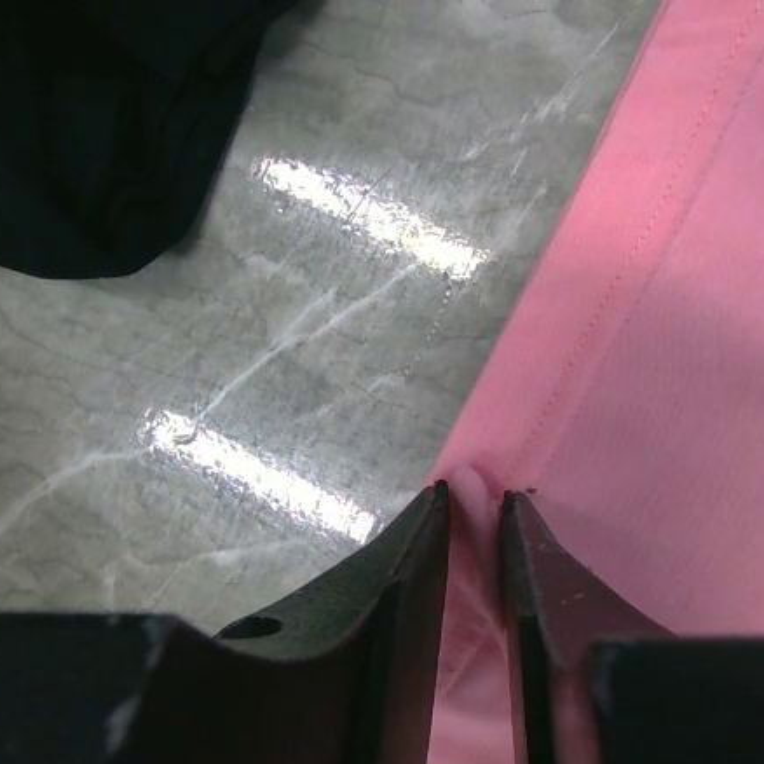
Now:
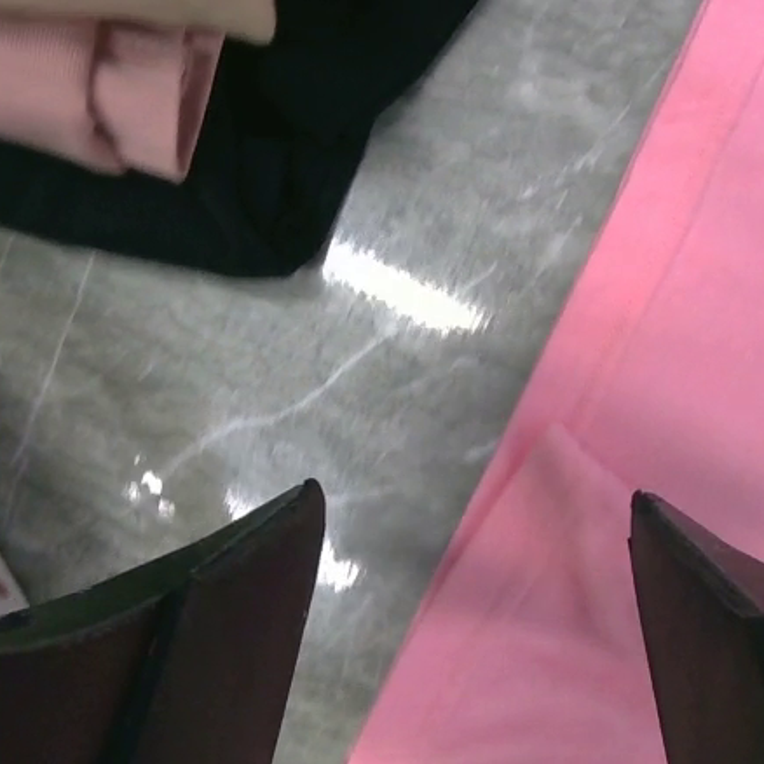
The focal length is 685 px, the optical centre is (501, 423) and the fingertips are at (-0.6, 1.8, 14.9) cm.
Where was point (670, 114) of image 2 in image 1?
[671, 37]
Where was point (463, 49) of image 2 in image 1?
out of view
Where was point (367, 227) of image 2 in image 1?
[254, 199]
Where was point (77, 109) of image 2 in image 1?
out of view
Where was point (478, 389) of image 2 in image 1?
[406, 415]
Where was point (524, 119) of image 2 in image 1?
[467, 47]
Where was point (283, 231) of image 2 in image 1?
[120, 212]
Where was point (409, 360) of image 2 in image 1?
[314, 378]
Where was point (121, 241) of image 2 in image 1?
out of view
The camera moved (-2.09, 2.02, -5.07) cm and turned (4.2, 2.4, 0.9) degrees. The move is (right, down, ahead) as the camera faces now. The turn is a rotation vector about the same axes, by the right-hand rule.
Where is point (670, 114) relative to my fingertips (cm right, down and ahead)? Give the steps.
Same point in image 1: (671, 37)
Lens distortion: small
Corrected for the turn = (671, 37) rotated by (-4.2, -2.4, -0.9) degrees = (630, 101)
Disparity in x = 630 - 670 = -40 px
Pixels from centre = 630 - 501 = 129 px
Depth = (focal length * move right - pixels from centre * move ahead) / disparity = (685 * (-2.09) - 129 * (-5.07)) / (-40) = (-1431.65 - (-654.03)) / (-40) = -777.62 / (-40) = 19.4 cm
Right of the camera = (x - centre x) * depth / focal length = (670 - 501) * 19.4 / 685 = 4.8 cm
Down from the camera = (y - centre y) * depth / focal length = (114 - 423) * 19.4 / 685 = -8.8 cm
Offset = (right, down, depth) - fingertips = (4.8, -8.8, 19.4) - (-0.6, 1.8, 14.9) = (5.4, -10.6, 4.5) cm
Between the fingers? no
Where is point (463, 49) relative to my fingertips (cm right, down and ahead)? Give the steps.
Same point in image 1: out of view, so can't triangulate
Estimated depth: about 19.5 cm
Right of the camera = (x - centre x) * depth / focal length = (463 - 501) * 19.5 / 685 = -1.1 cm
Down from the camera = (y - centre y) * depth / focal length = (49 - 423) * 19.5 / 685 = -10.6 cm
Offset = (right, down, depth) - fingertips = (-1.1, -10.6, 19.5) - (-0.6, 1.8, 14.9) = (-0.5, -12.4, 4.6) cm
Between the fingers? no
